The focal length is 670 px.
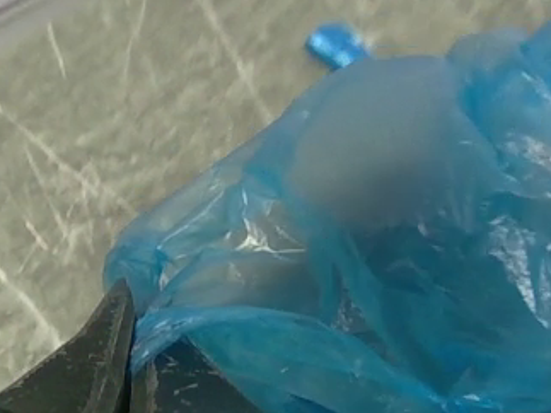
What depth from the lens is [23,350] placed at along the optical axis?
1.517 ft

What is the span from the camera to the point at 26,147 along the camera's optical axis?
53.8 cm

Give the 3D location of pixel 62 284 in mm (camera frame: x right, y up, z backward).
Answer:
(-161, -59, -489)

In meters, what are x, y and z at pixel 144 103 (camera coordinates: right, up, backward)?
(-0.114, 0.090, -0.574)

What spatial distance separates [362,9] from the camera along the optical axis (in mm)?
654

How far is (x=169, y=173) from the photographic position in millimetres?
546

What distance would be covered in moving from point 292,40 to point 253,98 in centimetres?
7.6

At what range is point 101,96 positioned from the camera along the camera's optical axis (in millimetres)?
572

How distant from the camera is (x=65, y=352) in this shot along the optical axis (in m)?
0.097

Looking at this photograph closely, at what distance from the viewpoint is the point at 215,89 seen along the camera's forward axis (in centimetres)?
59.0

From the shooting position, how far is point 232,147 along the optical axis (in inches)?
22.23

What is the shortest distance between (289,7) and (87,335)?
0.580 metres

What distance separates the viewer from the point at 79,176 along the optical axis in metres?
0.533

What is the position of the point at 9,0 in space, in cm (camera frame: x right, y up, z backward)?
(-25.5, 19.8, -61.3)
